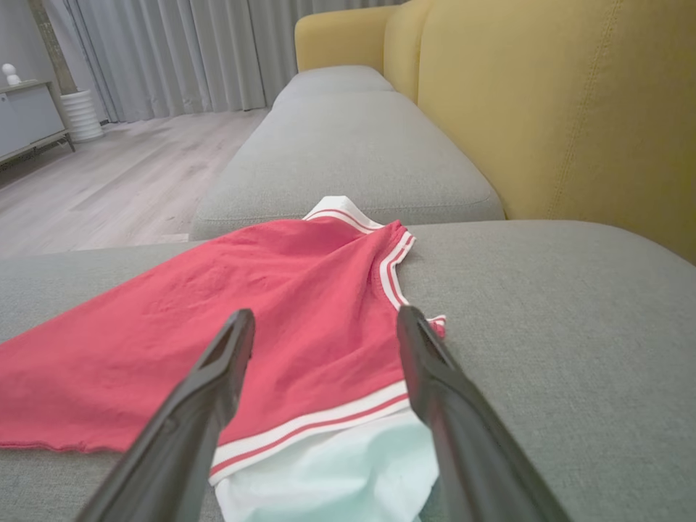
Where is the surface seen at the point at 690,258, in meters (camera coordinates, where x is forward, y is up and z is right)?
(0.600, 0.004, 0.555)

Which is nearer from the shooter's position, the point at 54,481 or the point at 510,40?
the point at 54,481

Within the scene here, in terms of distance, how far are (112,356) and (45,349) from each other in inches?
2.31

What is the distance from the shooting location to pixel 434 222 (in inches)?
23.62

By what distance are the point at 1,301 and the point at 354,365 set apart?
39.1 cm

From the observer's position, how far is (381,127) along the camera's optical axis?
2.987 feet

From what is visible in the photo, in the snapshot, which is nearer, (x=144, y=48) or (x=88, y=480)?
(x=88, y=480)

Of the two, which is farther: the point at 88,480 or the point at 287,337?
the point at 287,337

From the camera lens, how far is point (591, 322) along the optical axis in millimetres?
288

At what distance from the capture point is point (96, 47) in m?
3.163

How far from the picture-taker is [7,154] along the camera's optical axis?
1.995 metres

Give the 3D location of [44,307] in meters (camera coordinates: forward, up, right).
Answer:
(0.322, -0.045, -0.299)

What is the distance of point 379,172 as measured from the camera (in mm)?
660

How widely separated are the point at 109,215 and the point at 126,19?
266.8 centimetres

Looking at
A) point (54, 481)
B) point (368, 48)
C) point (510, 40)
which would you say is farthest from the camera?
point (368, 48)

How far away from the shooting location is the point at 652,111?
481 millimetres

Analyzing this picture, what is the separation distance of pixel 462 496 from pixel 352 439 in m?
0.138

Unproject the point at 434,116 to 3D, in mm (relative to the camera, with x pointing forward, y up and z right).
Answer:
(1208, 464, 276)

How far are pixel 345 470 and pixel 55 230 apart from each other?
1747 mm

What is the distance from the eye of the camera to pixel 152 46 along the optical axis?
3.220m

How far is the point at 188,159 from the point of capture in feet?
7.071

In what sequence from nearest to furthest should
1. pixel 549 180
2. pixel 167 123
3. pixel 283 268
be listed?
pixel 283 268
pixel 549 180
pixel 167 123

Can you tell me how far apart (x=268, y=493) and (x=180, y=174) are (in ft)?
6.688
